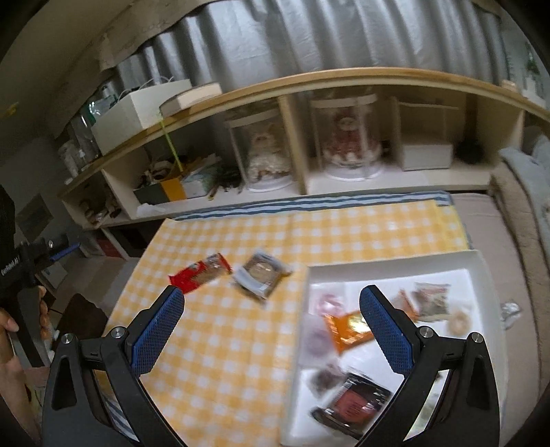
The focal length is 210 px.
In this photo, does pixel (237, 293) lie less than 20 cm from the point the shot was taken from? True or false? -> False
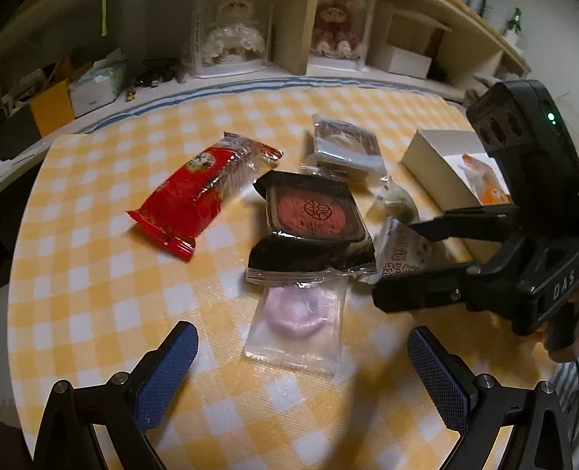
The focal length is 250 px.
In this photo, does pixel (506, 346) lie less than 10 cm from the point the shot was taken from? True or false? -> False
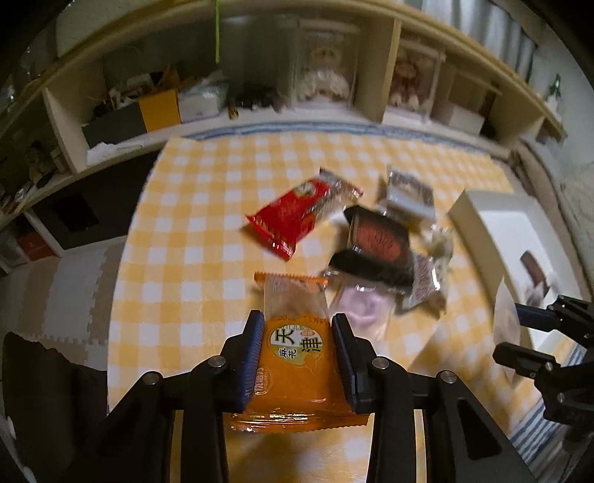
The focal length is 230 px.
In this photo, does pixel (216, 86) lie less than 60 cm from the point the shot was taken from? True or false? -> True
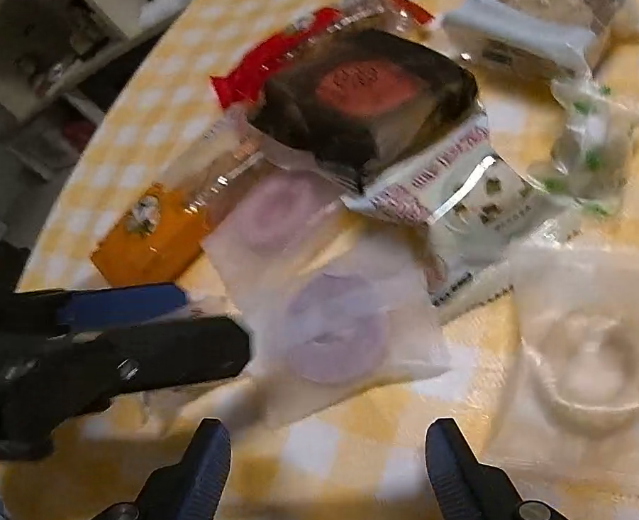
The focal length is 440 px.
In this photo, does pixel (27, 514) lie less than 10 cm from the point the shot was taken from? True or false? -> False
